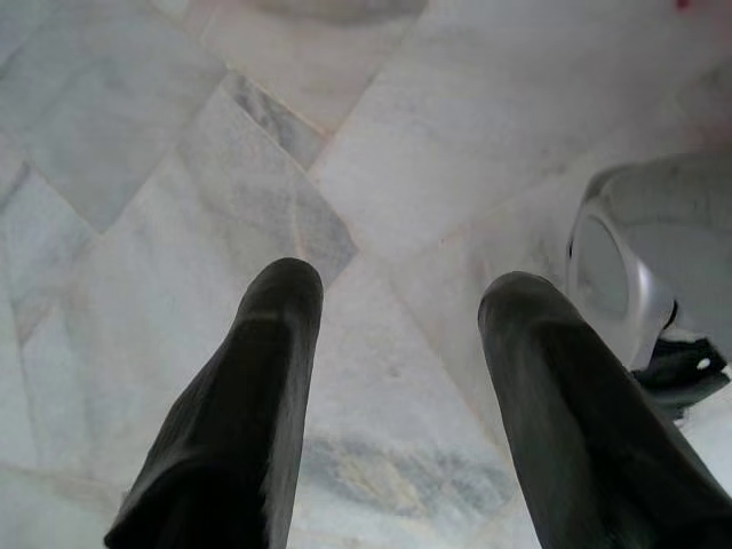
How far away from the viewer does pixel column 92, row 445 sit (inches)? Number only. 26.9
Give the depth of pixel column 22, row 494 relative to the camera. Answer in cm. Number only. 71.2
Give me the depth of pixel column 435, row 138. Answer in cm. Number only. 59.4
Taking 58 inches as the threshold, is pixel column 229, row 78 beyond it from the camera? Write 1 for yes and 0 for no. 0
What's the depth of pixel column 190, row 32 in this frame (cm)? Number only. 72.2
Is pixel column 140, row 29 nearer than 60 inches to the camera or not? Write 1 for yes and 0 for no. 1
